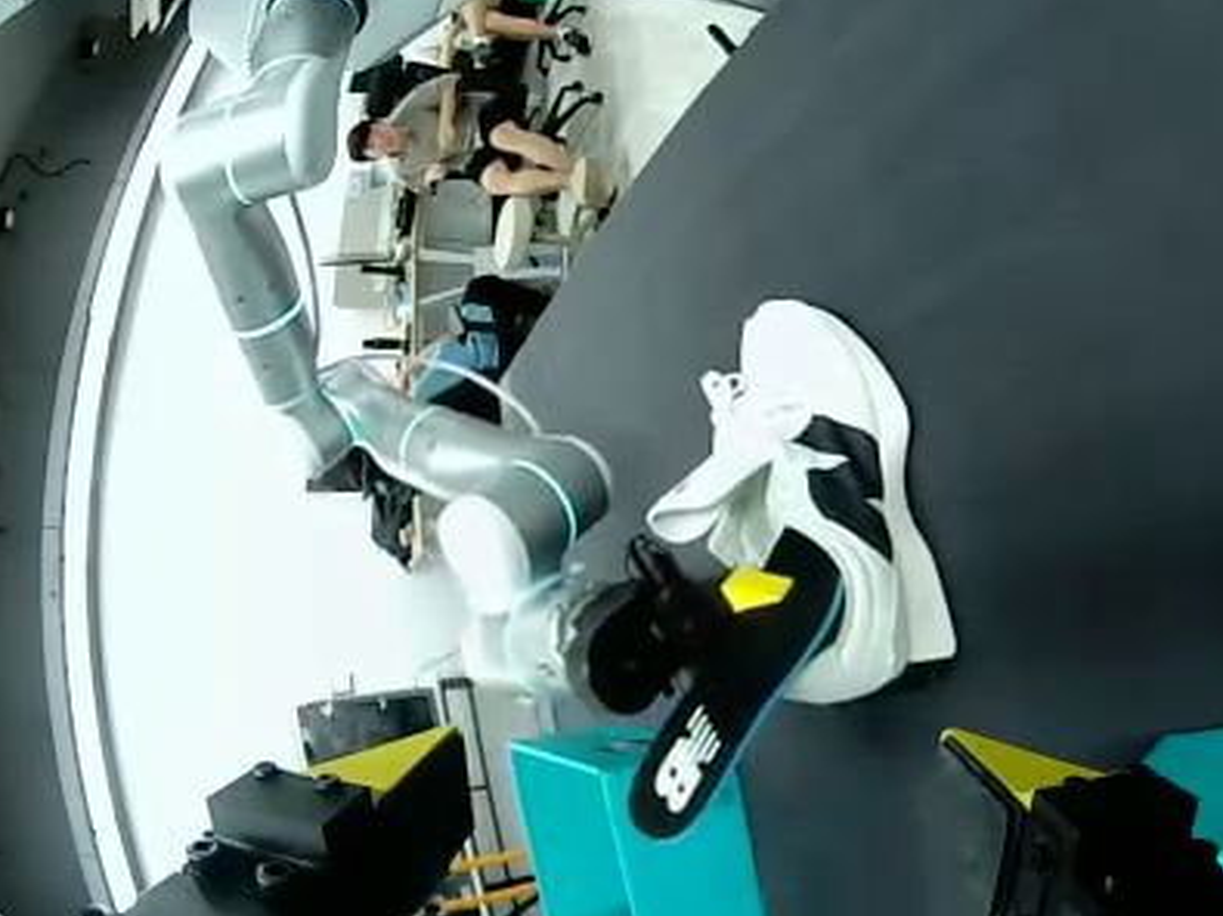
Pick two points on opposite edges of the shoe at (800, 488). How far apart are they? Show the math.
Real span ≈ 25.1 cm
Endpoints: (707, 375), (940, 656)
Span in pixels = √((940 − 707)² + (656 − 375)²) = 365 px
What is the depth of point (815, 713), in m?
0.51
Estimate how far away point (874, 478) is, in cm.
40.4
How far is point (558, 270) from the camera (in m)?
2.88
